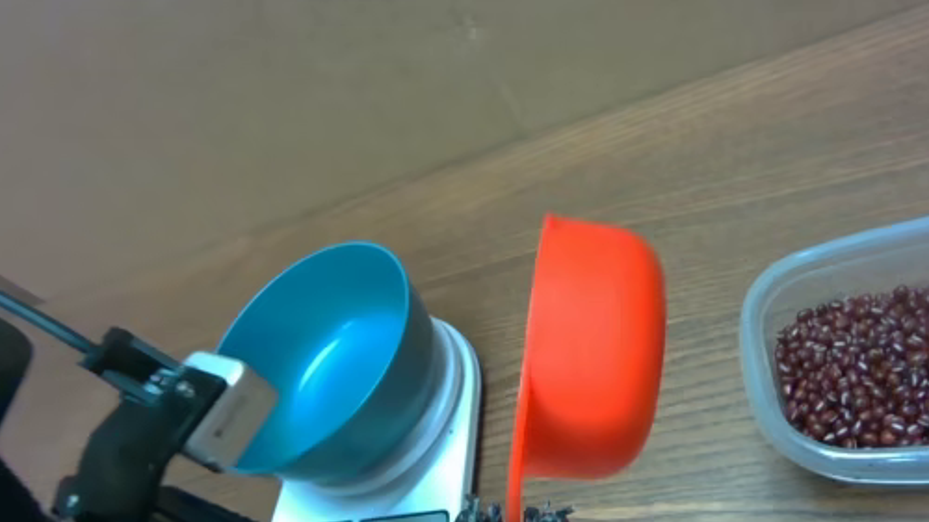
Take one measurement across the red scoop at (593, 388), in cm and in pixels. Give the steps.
Actual span ≈ 2.6 cm
Endpoints: (521, 379), (656, 396)
Span in the image = √((656 − 521)² + (396 − 379)²) = 136 px
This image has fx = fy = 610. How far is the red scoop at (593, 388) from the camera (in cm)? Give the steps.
Depth = focal length × actual span / span in the image = 610 × 2.6 / 136 = 11.7 cm
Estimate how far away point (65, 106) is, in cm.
60.4
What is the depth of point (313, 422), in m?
0.434
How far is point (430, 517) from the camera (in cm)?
36.6
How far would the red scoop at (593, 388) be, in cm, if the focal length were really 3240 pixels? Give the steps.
Depth = focal length × actual span / span in the image = 3240 × 2.6 / 136 = 61.9 cm
